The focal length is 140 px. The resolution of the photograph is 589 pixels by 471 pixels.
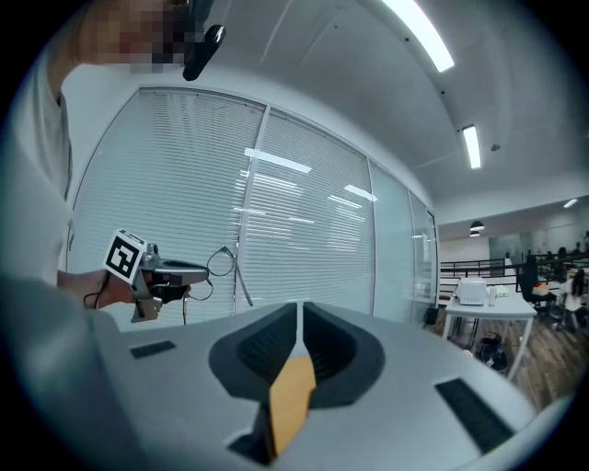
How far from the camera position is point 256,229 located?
719 millimetres

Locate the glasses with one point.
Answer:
(221,265)

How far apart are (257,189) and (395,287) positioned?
5.494 feet

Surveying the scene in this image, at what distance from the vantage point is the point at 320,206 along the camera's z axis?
0.942m

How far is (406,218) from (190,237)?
2295mm

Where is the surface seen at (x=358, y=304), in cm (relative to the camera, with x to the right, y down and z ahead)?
(48.0, 58.0, 101.9)

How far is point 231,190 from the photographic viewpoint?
0.680 meters

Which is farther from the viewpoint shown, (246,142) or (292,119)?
(292,119)

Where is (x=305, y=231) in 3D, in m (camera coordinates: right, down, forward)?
(0.032, -0.019, 0.858)

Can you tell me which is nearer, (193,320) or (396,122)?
(193,320)

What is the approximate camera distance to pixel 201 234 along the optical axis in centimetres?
59.1

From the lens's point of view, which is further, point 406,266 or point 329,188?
point 406,266

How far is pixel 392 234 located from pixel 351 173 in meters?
0.821

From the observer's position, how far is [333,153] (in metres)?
1.099

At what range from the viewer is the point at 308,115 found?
99.8 cm

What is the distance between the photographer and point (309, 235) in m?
0.870

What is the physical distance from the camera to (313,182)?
0.940 meters

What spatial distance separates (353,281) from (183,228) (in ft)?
3.792
